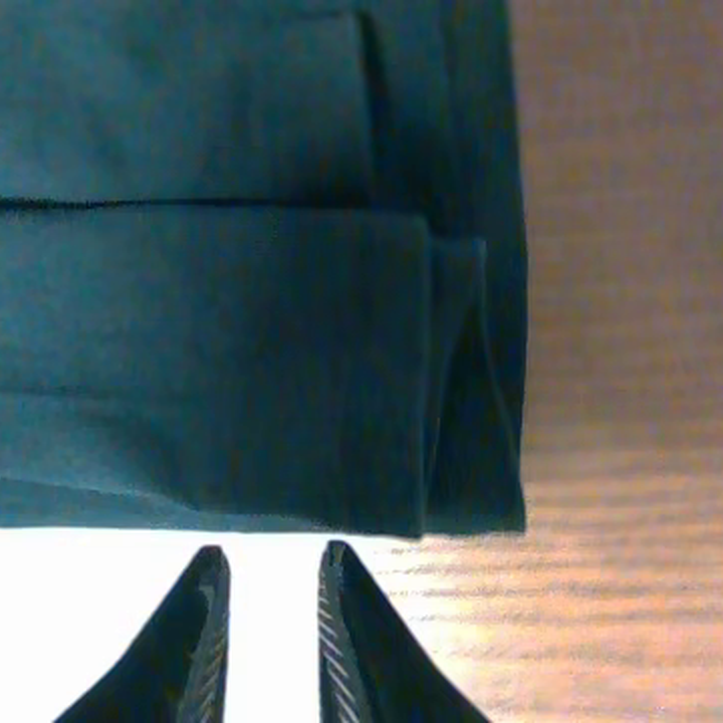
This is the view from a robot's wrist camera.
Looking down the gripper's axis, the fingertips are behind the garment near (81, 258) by 4.9cm.
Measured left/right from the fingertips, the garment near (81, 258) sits 3.7cm left.
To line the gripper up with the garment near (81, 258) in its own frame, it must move 3.7cm up.
